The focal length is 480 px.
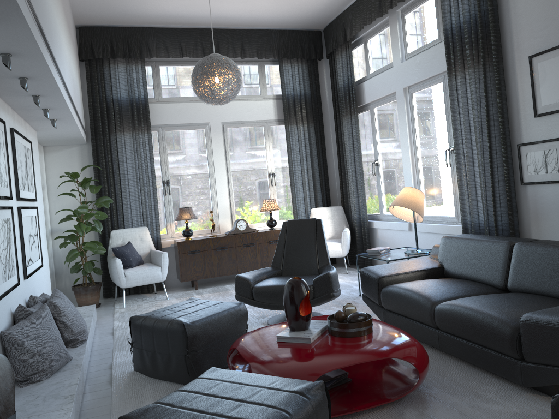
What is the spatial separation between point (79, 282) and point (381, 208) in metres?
3.77

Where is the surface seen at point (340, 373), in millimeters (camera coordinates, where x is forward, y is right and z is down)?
(2644, 336, 1003)

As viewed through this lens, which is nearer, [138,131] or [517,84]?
[517,84]

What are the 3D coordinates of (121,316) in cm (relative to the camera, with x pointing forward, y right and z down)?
(481, -157, 125)

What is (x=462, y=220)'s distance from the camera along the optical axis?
4.38 m

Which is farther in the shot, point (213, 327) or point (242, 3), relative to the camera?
point (242, 3)

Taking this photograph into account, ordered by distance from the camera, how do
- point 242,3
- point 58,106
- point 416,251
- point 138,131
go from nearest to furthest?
1. point 58,106
2. point 416,251
3. point 242,3
4. point 138,131

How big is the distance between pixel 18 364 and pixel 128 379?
0.64 m

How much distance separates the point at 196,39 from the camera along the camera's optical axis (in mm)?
6208

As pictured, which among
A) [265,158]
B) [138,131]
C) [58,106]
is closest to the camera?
[58,106]

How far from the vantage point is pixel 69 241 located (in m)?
5.80

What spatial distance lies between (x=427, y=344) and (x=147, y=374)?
5.91 ft

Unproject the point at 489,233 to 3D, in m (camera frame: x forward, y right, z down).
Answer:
(4.03, 1.75, 0.36)

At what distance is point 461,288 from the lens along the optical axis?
3.12 m

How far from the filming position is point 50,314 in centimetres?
304

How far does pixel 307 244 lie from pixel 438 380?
1919 mm

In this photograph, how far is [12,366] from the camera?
2.70 meters

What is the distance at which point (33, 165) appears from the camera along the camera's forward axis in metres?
4.17

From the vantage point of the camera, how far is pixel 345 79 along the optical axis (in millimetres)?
6305

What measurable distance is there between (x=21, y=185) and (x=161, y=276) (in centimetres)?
217

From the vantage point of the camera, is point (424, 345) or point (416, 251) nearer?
point (424, 345)

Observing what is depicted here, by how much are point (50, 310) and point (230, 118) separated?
3.76 metres

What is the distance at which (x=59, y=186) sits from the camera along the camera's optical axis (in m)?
5.79
